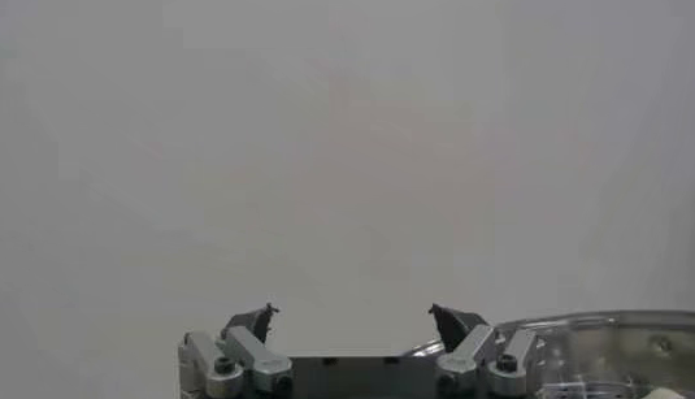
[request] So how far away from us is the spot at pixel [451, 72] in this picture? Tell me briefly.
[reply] The spot at pixel [451, 72] sits about 76.3 cm away.
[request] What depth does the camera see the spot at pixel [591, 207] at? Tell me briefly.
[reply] About 83.2 cm.
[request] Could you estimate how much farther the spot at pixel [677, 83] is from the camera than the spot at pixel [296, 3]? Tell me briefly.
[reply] Something like 22.5 cm.
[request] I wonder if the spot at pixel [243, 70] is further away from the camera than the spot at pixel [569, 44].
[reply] Nope.
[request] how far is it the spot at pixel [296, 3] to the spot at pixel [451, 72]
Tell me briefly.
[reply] About 28.5 cm apart.
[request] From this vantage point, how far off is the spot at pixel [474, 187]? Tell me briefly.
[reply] I'd estimate 76.5 cm.
